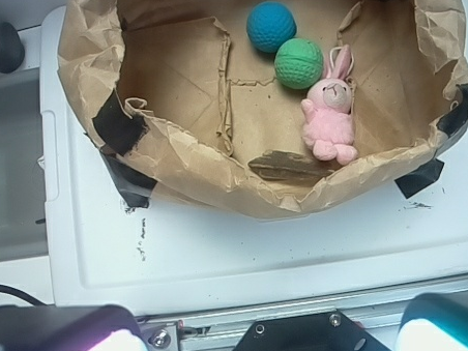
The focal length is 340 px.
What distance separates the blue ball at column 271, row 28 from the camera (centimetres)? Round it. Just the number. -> 27
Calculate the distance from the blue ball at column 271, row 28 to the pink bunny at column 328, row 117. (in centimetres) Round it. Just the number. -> 9
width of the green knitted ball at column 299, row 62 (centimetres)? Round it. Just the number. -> 4
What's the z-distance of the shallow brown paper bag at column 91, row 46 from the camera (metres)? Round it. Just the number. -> 0.20
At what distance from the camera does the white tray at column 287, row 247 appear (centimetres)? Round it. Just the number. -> 29
